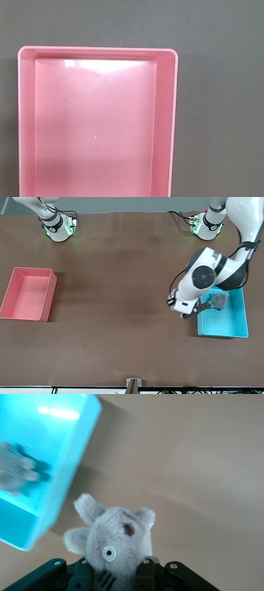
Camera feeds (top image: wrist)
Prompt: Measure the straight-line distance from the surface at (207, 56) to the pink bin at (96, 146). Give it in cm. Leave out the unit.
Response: 25.9

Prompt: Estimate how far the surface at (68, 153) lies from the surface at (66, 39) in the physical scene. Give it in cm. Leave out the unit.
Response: 21.0

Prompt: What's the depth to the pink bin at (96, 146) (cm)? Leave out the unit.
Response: 60.3

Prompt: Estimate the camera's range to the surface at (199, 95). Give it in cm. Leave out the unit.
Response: 62.0

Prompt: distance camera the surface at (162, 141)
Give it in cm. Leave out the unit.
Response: 56.3

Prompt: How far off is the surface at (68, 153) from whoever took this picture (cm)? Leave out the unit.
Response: 59.7

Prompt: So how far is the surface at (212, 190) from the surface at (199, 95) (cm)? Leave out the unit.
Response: 18.6

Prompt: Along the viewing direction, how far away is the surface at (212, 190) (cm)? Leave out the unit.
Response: 64.0

